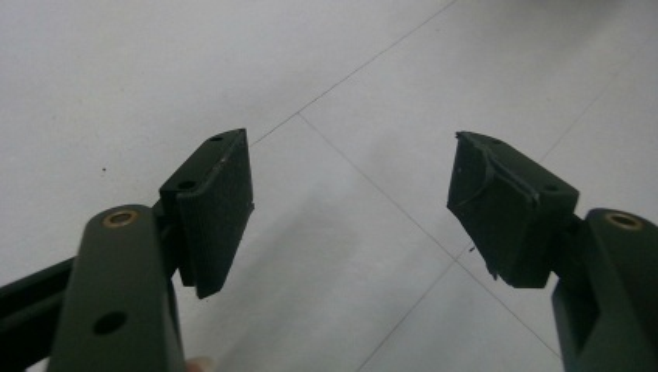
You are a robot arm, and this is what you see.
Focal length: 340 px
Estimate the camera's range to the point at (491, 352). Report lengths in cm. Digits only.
11.6
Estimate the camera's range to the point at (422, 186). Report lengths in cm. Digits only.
14.3
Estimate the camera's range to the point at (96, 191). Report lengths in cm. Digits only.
13.4
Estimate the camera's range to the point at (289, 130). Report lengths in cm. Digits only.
15.1
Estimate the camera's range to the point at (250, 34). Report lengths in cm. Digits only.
17.4
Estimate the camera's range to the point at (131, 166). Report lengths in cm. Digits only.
13.9
